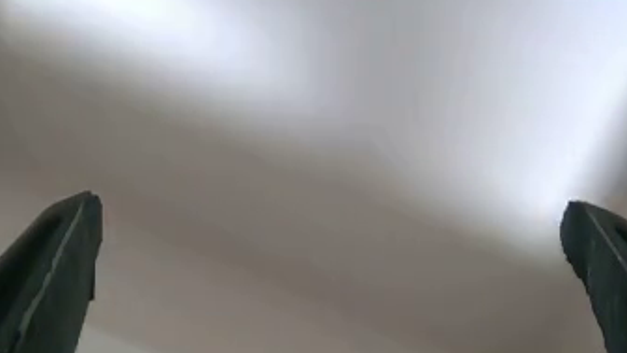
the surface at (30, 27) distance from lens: 28.2 cm.
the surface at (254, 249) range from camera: 31.4 cm.
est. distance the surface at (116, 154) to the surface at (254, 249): 8.3 cm.
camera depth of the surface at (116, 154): 29.9 cm.
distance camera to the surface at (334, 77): 29.7 cm.
